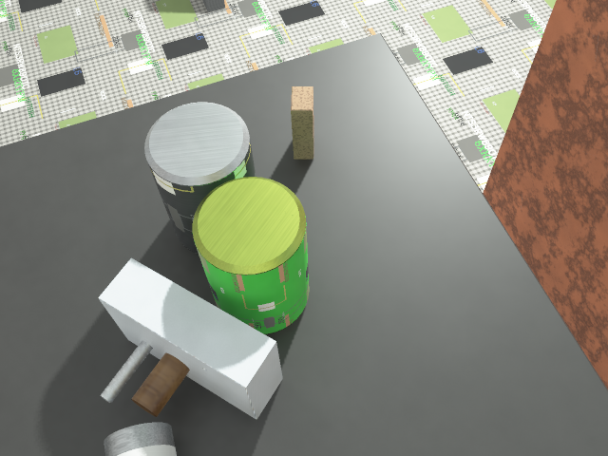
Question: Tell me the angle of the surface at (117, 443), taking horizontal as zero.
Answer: 27°

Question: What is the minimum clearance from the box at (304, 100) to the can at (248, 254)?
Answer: 9.5 cm

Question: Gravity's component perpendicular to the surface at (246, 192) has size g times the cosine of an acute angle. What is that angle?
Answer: 0°

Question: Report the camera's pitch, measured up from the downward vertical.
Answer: 31°

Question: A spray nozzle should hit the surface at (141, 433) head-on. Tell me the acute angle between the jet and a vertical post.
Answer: 16°

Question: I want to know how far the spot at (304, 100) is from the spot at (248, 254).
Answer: 17.4 cm

